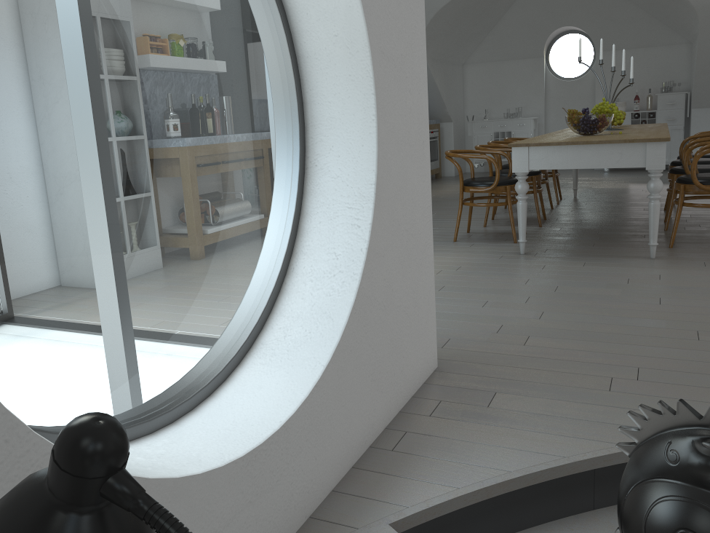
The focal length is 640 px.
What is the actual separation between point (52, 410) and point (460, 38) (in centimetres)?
1412

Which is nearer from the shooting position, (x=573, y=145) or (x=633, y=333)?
(x=633, y=333)

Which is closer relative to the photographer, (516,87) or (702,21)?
(702,21)

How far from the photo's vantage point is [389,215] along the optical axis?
7.01 feet

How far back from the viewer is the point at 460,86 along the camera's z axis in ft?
36.4

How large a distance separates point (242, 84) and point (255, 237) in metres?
8.27

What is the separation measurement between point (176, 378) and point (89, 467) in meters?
34.6

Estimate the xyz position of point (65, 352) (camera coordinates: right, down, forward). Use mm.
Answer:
(-8008, 2384, 17930)

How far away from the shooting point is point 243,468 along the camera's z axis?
1429 mm

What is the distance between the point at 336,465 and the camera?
6.08 ft

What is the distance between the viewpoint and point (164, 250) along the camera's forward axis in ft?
117

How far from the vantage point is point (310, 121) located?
2.11 m

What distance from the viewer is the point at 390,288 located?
2167mm

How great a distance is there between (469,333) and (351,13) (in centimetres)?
166

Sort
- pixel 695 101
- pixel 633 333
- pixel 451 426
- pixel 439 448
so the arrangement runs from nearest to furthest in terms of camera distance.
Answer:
pixel 439 448 < pixel 451 426 < pixel 633 333 < pixel 695 101

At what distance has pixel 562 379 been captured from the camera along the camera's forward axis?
248 cm

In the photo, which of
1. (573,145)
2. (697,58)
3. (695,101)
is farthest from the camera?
(695,101)

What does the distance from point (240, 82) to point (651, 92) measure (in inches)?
1096

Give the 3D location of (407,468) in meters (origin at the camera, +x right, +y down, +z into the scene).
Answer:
(0.16, 0.60, 1.92)

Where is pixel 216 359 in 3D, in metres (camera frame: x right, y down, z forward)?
(-3.74, 2.50, 17.48)

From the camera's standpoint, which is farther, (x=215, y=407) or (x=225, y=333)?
(x=225, y=333)

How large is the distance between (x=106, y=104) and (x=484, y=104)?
37.8 m

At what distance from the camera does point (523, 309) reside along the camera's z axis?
133 inches
